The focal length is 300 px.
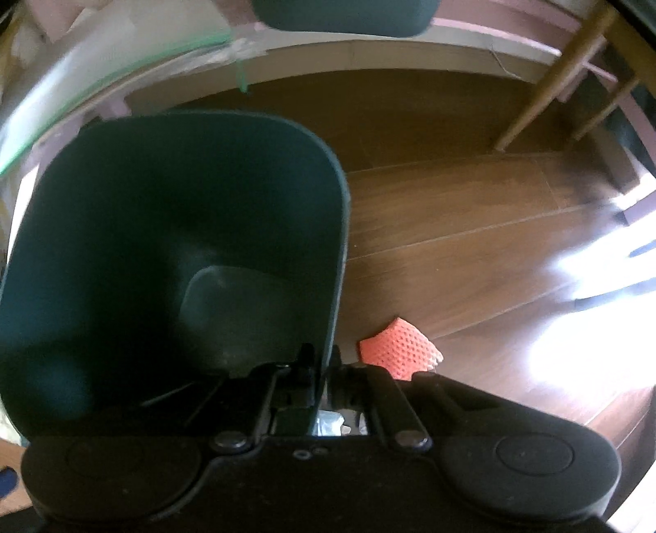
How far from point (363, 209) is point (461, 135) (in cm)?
27.1

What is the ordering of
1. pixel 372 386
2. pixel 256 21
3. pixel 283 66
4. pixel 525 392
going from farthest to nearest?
pixel 283 66 > pixel 525 392 > pixel 256 21 > pixel 372 386

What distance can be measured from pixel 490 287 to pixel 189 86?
665 millimetres

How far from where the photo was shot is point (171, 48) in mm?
195

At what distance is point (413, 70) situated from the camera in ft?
1.747

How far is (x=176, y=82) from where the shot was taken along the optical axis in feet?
1.519

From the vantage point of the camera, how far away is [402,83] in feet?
1.698

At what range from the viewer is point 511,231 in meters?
0.445

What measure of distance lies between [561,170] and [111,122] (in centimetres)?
77.2

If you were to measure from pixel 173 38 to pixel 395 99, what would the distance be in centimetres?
43.8

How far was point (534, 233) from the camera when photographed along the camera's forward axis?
447mm

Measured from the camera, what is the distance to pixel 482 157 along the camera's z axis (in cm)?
47.9

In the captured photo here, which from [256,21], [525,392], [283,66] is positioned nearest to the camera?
[256,21]

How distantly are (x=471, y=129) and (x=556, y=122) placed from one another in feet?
1.105

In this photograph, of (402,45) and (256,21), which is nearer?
(256,21)

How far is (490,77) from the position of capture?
55.0cm

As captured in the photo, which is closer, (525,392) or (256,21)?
(256,21)

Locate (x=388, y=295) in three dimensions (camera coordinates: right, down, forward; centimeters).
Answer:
(9.4, 2.5, 41.1)

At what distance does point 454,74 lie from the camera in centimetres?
54.0

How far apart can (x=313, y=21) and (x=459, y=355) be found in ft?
1.483

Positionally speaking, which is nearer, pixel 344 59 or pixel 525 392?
pixel 525 392

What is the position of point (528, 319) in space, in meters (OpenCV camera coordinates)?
(0.343, 0.068, 0.410)

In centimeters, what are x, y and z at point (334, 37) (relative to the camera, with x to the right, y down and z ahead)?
(2.8, -46.1, 44.7)
